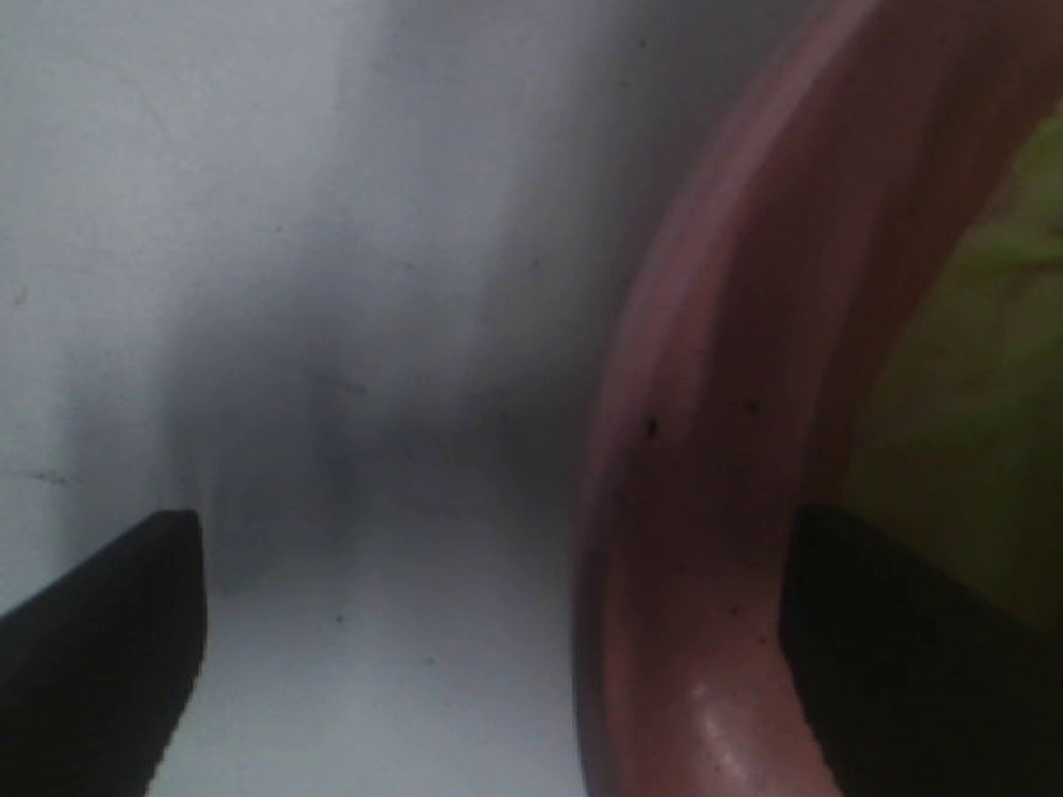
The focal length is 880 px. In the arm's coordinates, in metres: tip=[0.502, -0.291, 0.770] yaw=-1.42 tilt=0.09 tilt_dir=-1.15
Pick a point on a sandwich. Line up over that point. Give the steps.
Sandwich: pixel (993, 360)
Going straight down, the gripper lands at: (487, 521)
Error right in the image ≈ 0.062 m
Error up in the image ≈ 0.031 m
Image right, in the arm's axes = (cos(yaw), sin(yaw)) = (cos(-1.42), sin(-1.42)) = (0.150, -0.989)
Image up, in the arm's axes = (-sin(yaw), cos(yaw)) = (0.989, 0.150)
Move = error right × image right + error up × image up = 0.062 × (0.150, -0.989) + 0.031 × (0.989, 0.150) = (0.040, -0.057) m
Goal = tip + move = (0.502, -0.291) + (0.040, -0.057) = (0.542, -0.348) m
Length of the move = √(0.040² + (-0.057)²) = 0.070 m
Lined up before moving (within 0.02 m)? 0.070 ≥ 0.02, so no
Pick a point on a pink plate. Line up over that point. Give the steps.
Pink plate: pixel (709, 397)
Going straight down, the gripper lands at: (487, 521)
Error right in the image ≈ 0.029 m
Error up in the image ≈ 0.024 m
Image right, in the arm's axes = (cos(yaw), sin(yaw)) = (cos(-1.42), sin(-1.42)) = (0.150, -0.989)
Image up, in the arm's axes = (-sin(yaw), cos(yaw)) = (0.989, 0.150)
Move = error right × image right + error up × image up = 0.029 × (0.150, -0.989) + 0.024 × (0.989, 0.150) = (0.028, -0.025) m
Goal = tip + move = (0.502, -0.291) + (0.028, -0.025) = (0.530, -0.316) m
Length of the move = √(0.028² + (-0.025)²) = 0.038 m
Lined up before moving (within 0.02 m)? 0.038 ≥ 0.02, so no
